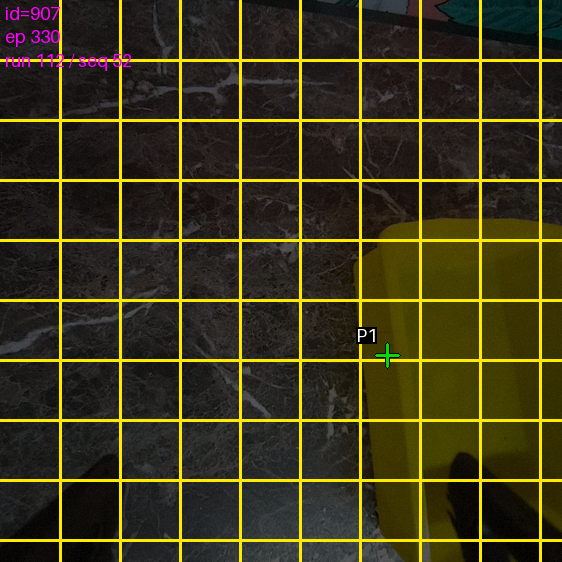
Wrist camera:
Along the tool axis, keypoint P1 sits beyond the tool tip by 13.1 cm.
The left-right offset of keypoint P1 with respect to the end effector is 7.7 cm to the right.
